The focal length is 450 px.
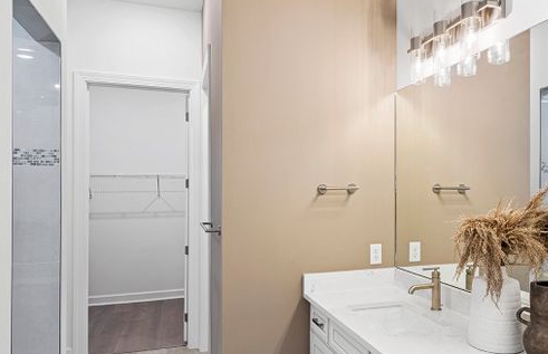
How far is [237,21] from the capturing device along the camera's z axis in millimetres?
2225

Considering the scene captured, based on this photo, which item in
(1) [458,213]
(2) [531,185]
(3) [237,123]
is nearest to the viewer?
(2) [531,185]

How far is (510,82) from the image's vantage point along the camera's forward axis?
1.64m

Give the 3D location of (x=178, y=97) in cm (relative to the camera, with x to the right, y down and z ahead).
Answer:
(-114, -94, 577)

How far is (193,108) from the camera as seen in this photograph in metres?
3.85

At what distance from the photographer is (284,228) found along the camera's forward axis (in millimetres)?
2194

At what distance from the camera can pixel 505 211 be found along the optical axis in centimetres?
144

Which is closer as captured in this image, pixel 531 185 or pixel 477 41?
pixel 531 185

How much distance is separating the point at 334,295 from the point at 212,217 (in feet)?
2.78

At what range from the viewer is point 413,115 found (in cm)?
225

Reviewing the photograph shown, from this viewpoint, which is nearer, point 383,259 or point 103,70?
point 383,259

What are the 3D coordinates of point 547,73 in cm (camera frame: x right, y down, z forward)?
(93, -35, 148)

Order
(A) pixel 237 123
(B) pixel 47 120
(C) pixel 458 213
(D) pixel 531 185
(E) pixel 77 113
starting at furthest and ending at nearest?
1. (E) pixel 77 113
2. (B) pixel 47 120
3. (A) pixel 237 123
4. (C) pixel 458 213
5. (D) pixel 531 185

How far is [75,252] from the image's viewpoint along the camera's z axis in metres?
3.54

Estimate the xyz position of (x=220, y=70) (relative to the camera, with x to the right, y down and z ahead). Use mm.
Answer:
(-247, -503, 2287)

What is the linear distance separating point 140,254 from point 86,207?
82.9 inches

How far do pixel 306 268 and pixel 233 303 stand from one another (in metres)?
0.39

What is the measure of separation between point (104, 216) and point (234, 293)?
3828 millimetres

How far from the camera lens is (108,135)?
218 inches

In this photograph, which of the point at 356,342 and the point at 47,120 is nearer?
the point at 356,342

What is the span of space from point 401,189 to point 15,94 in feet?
7.03

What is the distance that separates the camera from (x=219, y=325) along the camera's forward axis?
2.21 meters

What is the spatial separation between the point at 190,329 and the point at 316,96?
2445 millimetres
